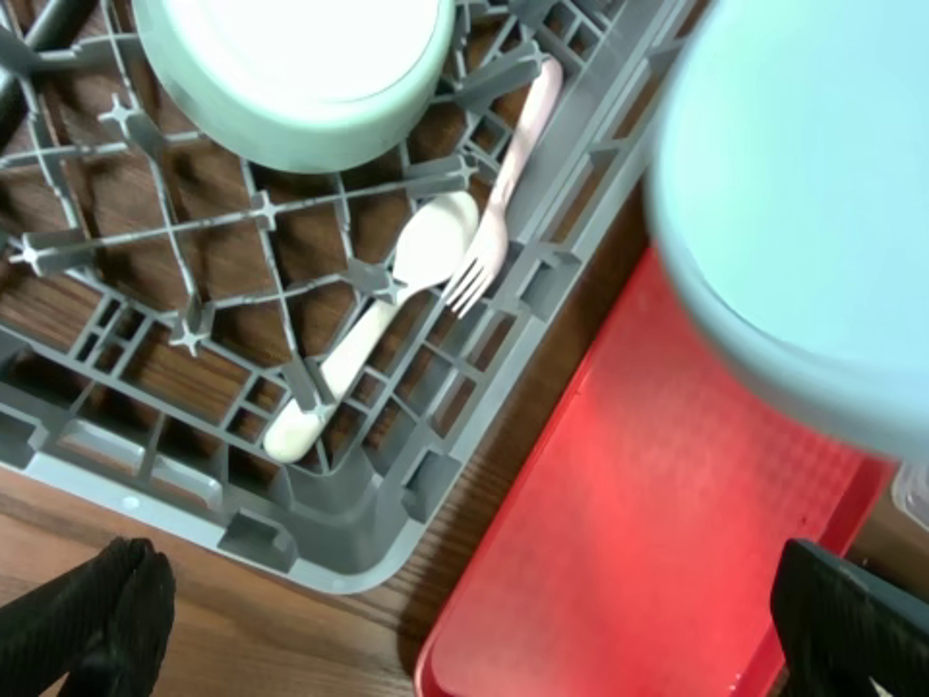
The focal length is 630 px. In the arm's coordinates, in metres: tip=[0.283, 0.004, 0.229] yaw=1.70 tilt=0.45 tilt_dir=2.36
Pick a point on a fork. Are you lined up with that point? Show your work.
Fork: pixel (469, 281)
Spot straight below the gripper: (303, 332)
Offset right in the picture ≈ 0.068 m
Offset up in the picture ≈ 0.028 m
Picture right, in the arm's axes = (cos(yaw), sin(yaw)) = (cos(1.70), sin(1.70)) = (-0.129, 0.992)
Picture up, in the arm's axes = (-sin(yaw), cos(yaw)) = (-0.992, -0.129)
Move = offset right × picture right + offset up × picture up = 0.068 × (-0.129, 0.992) + 0.028 × (-0.992, -0.129) = (-0.037, 0.064) m
New position = tip + move = (0.283, 0.004) + (-0.037, 0.064) = (0.246, 0.068) m
Distance to move = √((-0.037)² + 0.064²) = 0.074 m
Lined up (within 0.02 m)? 0.074 ≥ 0.02, so no
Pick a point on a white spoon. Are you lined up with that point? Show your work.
White spoon: pixel (436, 239)
Spot straight below the gripper: (303, 332)
Offset right in the picture ≈ 0.061 m
Offset up in the picture ≈ 0.048 m
Picture right, in the arm's axes = (cos(yaw), sin(yaw)) = (cos(1.70), sin(1.70)) = (-0.129, 0.992)
Picture up, in the arm's axes = (-sin(yaw), cos(yaw)) = (-0.992, -0.129)
Move = offset right × picture right + offset up × picture up = 0.061 × (-0.129, 0.992) + 0.048 × (-0.992, -0.129) = (-0.055, 0.054) m
New position = tip + move = (0.283, 0.004) + (-0.055, 0.054) = (0.228, 0.058) m
Distance to move = √((-0.055)² + 0.054²) = 0.077 m
Lined up (within 0.02 m)? 0.077 ≥ 0.02, so no
